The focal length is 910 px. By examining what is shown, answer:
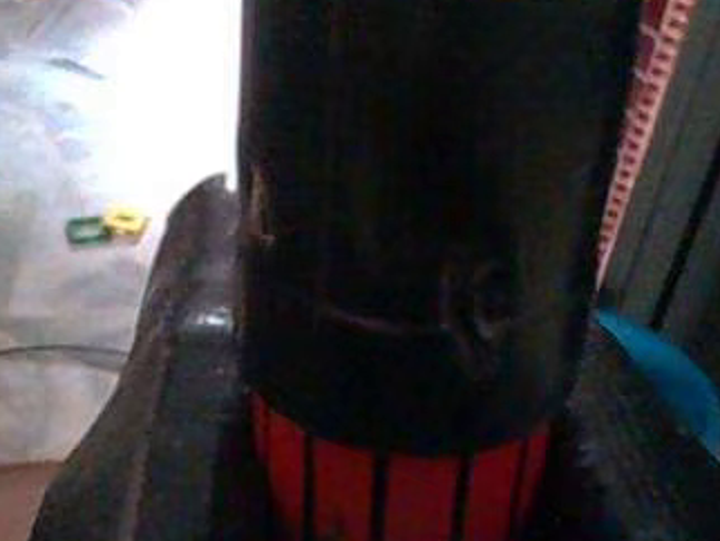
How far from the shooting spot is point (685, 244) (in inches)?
44.37

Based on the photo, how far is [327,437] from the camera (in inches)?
2.35

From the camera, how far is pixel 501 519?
65 mm

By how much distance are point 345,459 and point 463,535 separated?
0.035 feet

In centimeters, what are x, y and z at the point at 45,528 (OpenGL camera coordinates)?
(-2.2, -1.8, -6.4)

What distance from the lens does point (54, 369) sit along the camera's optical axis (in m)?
1.190

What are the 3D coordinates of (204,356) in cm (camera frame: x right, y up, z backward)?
(-1.2, -0.7, -7.0)

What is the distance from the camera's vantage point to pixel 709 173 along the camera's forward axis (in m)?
1.076

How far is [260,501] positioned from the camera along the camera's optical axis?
64 millimetres

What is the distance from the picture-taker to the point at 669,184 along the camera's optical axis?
1.076 metres

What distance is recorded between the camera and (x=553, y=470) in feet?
0.225

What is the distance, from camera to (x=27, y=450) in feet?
3.527

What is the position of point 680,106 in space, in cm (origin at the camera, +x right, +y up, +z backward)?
(35.2, 18.2, -102.2)
